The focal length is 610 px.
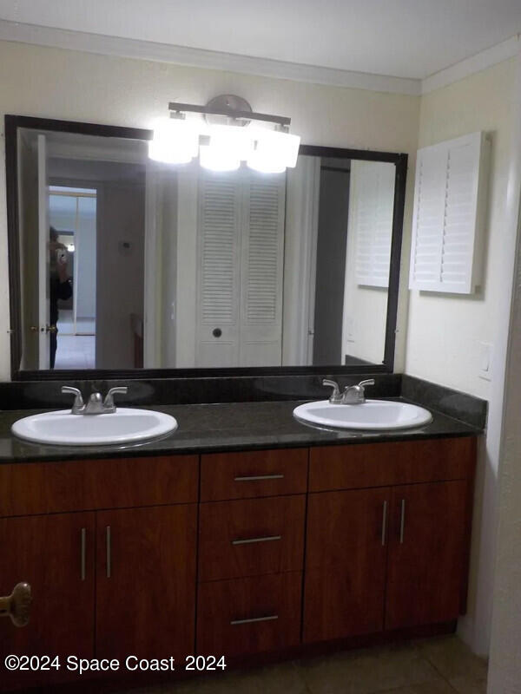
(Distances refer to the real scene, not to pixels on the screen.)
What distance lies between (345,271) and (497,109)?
820 millimetres

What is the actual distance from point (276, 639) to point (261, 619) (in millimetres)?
96

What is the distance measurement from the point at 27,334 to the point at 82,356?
0.21 metres

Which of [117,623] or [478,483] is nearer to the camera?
[117,623]

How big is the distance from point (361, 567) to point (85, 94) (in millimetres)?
1916

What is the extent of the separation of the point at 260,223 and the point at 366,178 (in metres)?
0.50

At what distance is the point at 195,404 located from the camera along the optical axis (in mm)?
2379

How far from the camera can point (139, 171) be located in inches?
88.3

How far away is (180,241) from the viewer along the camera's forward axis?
232cm

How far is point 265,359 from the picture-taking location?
247cm

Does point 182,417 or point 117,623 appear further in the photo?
point 182,417

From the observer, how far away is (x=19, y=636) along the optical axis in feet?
5.84

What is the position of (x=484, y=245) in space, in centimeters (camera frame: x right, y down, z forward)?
(80, -36, 217)

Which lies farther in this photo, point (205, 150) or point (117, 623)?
point (205, 150)

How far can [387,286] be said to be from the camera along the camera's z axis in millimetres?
2607

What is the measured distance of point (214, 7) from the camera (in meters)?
1.86

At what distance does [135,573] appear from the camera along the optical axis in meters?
1.86

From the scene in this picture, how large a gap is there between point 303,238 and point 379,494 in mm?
1045

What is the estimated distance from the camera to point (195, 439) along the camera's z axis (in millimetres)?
1920

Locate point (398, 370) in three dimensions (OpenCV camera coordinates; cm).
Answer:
(61, 10, 267)

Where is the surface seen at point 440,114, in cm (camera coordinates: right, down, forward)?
(72, -93, 242)
